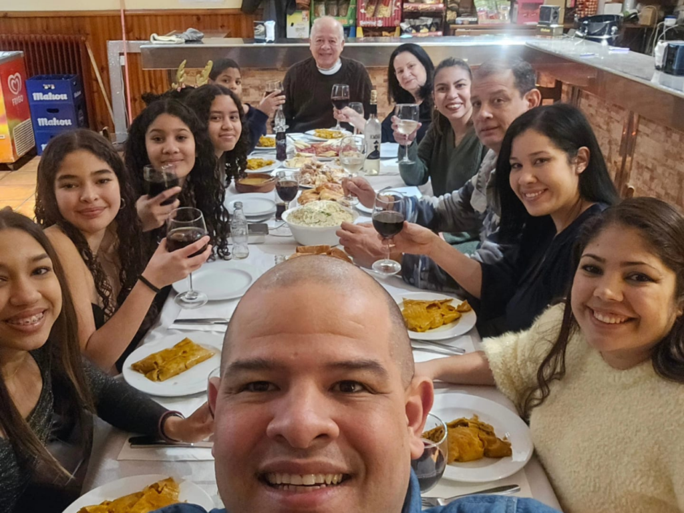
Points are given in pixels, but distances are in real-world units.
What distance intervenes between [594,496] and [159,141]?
1.81 metres

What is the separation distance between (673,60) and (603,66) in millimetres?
430

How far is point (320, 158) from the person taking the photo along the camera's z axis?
125 inches

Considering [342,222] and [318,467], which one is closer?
[318,467]

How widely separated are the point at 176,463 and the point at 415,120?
83.7 inches

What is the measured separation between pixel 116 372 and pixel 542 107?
141 cm

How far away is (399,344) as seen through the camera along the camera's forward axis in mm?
821

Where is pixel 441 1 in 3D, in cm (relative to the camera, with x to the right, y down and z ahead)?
(93, -240, 573)

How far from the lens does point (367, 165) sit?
3072mm

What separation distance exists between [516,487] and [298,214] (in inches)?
50.3

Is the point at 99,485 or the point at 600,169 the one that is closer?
the point at 99,485

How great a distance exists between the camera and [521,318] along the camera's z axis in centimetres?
174

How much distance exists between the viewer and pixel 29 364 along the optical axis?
125 centimetres

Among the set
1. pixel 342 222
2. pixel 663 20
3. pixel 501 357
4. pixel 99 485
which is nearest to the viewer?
pixel 99 485

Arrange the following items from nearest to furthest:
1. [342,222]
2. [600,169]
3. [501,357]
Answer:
[501,357], [600,169], [342,222]

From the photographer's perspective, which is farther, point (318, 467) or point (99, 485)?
point (99, 485)

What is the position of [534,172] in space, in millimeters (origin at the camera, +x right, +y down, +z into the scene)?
(530, -232, 1687)

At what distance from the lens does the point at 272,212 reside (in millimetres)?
2449

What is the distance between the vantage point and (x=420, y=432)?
0.86 meters

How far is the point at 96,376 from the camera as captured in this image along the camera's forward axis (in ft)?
4.37

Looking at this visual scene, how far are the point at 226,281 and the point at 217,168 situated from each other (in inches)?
30.2

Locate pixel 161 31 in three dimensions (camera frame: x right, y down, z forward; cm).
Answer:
(-181, -226, 613)

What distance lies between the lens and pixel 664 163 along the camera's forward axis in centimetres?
301
